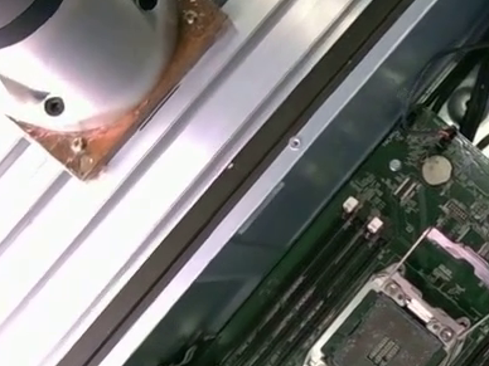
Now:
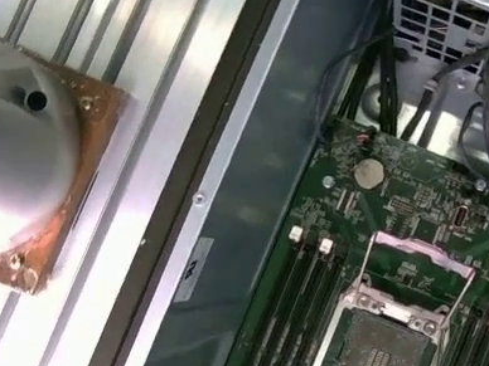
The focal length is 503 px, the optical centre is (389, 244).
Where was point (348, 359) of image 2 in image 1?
[359, 338]
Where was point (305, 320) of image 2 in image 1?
[331, 288]
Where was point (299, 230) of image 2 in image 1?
[354, 202]
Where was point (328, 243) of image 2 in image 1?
[377, 223]
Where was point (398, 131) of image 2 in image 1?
[476, 138]
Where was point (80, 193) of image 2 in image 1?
[157, 99]
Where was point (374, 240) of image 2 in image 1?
[426, 235]
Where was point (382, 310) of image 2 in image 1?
[407, 303]
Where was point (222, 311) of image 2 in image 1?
[261, 254]
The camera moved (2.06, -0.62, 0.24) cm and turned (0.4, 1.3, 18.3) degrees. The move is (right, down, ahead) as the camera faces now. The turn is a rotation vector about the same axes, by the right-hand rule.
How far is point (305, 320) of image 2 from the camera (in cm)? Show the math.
In image 1: (331, 288)
Lens distortion: small
With the camera's turn undone = (331, 288) rotated by (-0.4, -1.3, -18.3) degrees = (337, 309)
Parallax in x = 337 - 305 = 32 px
Pixels from centre = 337 - 389 = -52 px
Depth = (focal length * move right - pixels from centre * move ahead) / parallax = (503 * 2.06 - (-52) * 0.24) / 32 = (1036.18 - (-12.48)) / 32 = 1048.66 / 32 = 32.8 cm
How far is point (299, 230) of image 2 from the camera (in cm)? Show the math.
In image 1: (354, 202)
Lens distortion: small
With the camera's turn undone = (354, 202) rotated by (-0.4, -1.3, -18.3) degrees = (332, 220)
Parallax in x = 332 - 299 = 33 px
Pixels from centre = 332 - 389 = -57 px
Depth = (focal length * move right - pixels from centre * move ahead) / parallax = (503 * 2.06 - (-57) * 0.24) / 33 = (1036.18 - (-13.68)) / 33 = 1049.86 / 33 = 31.8 cm
